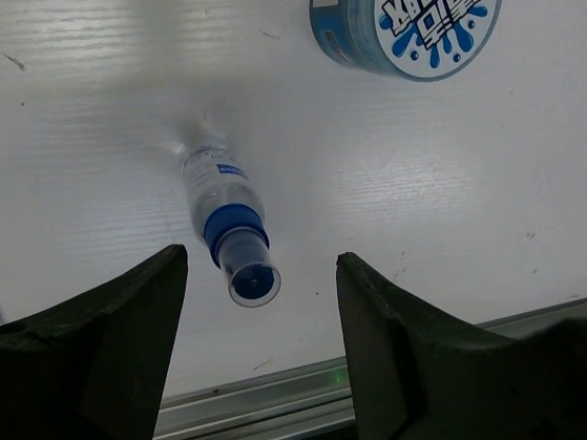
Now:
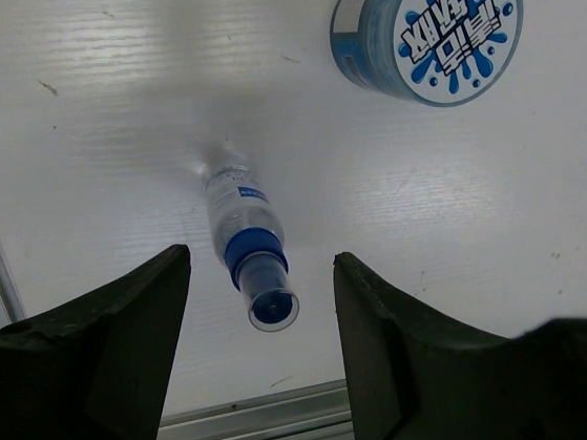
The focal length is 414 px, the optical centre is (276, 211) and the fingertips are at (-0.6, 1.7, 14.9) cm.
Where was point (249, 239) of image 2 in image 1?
[228, 216]
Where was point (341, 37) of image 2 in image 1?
[321, 11]
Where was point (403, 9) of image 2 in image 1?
out of view
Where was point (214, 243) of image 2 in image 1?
[193, 223]
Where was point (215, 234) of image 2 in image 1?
[194, 214]
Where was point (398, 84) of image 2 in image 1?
[379, 58]
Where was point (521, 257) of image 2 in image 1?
[498, 237]
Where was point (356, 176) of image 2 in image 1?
[338, 157]
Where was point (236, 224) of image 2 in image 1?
[215, 201]
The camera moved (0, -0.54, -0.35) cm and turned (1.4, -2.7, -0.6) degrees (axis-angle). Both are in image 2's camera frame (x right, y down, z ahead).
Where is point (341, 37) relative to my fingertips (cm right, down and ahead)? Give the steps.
Same point in image 1: (321, 11)
Lens distortion: small
Without the rotation = (321, 11) rotated by (-1.4, 2.7, 0.6) degrees = (342, 23)
Shift in y = 23 − 37 = -14 px
Pixels from centre = 23 − 211 = -188 px
Depth = (focal length × move down − pixels from centre × move ahead) ÷ shift = (414 × (-0.54) − (-188) × (-0.35)) ÷ (-14) = (-223.56 − 65.8) ÷ (-14) = -289.36 ÷ (-14) = 20.7 cm
Right of the camera = (x − centre x) × depth ÷ focal length = (341 − 276) × 20.7 ÷ 414 = 3.2 cm
Down from the camera = (y − centre y) × depth ÷ focal length = (37 − 211) × 20.7 ÷ 414 = -8.7 cm
Offset = (right, down, depth) − fingertips = (3.2, -8.7, 20.7) − (-0.6, 1.7, 14.9) = (3.8, -10.4, 5.8) cm
Between the fingers? no
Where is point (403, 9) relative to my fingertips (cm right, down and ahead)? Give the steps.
Same point in image 1: out of view, so can't triangulate
Depth by eye ≈ 16.3 cm
Right of the camera = (x − centre x) × depth ÷ focal length = (403 − 276) × 16.3 ÷ 414 = 5.0 cm
Down from the camera = (y − centre y) × depth ÷ focal length = (9 − 211) × 16.3 ÷ 414 = -8.0 cm
Offset = (right, down, depth) − fingertips = (5.0, -8.0, 16.3) − (-0.6, 1.7, 14.9) = (5.6, -9.7, 1.4) cm
Between the fingers? no
